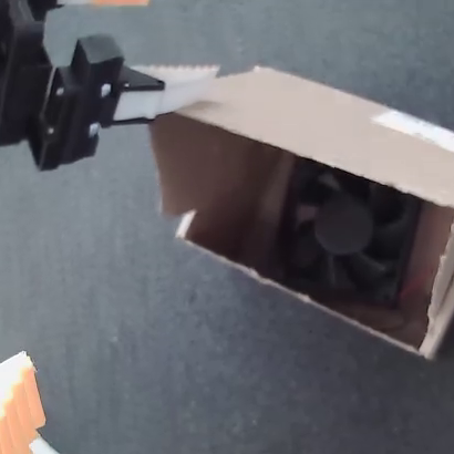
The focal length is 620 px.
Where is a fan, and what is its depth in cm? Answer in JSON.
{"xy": [350, 224], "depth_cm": 42.1}
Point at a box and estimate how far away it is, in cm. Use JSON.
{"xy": [229, 150], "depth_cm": 39.8}
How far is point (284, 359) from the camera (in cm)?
44.5
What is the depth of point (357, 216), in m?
0.42
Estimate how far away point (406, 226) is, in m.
0.42
